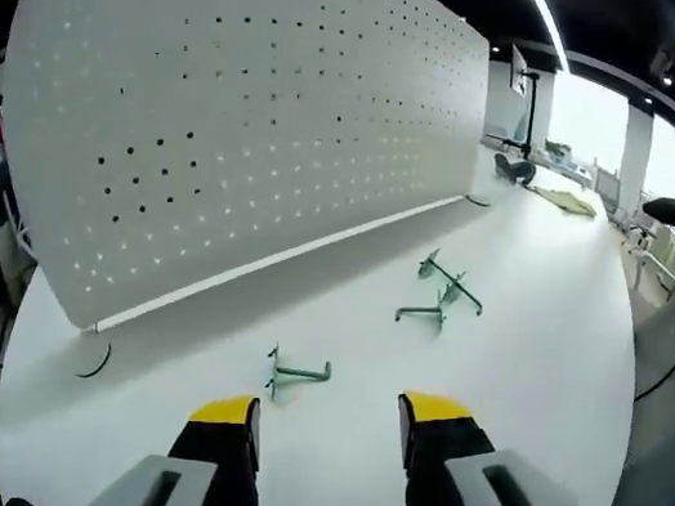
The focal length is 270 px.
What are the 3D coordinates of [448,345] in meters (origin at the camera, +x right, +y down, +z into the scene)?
(0.095, 0.077, 0.207)

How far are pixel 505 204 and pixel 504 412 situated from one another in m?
0.543

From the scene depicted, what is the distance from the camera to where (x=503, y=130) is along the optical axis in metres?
3.045

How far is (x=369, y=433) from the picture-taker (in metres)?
0.143

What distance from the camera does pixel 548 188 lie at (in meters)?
0.816

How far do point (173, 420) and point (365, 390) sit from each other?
0.452ft

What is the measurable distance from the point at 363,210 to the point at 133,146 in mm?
283

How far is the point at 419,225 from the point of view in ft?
1.321

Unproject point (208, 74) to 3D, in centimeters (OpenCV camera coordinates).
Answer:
(-10.2, -14.8, 16.8)

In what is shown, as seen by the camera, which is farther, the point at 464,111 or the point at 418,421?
the point at 464,111

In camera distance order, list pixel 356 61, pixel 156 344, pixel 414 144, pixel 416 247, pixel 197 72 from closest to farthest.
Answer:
pixel 197 72, pixel 156 344, pixel 356 61, pixel 416 247, pixel 414 144

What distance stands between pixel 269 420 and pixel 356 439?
2.23 inches

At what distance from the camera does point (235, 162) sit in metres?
0.223

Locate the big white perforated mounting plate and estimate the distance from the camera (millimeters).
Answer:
(242, 122), 210 millimeters

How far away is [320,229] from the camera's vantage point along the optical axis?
32.7 cm

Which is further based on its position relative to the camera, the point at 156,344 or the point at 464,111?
the point at 464,111

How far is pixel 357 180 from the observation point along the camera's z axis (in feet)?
1.082

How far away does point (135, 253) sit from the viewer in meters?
0.193
